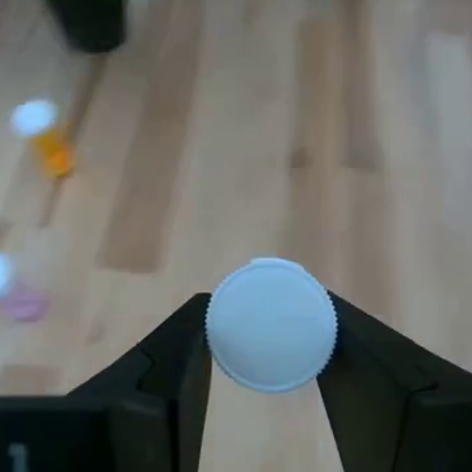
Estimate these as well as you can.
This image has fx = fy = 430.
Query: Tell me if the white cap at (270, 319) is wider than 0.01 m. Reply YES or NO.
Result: YES
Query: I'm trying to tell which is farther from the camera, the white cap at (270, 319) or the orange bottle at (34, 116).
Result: the orange bottle
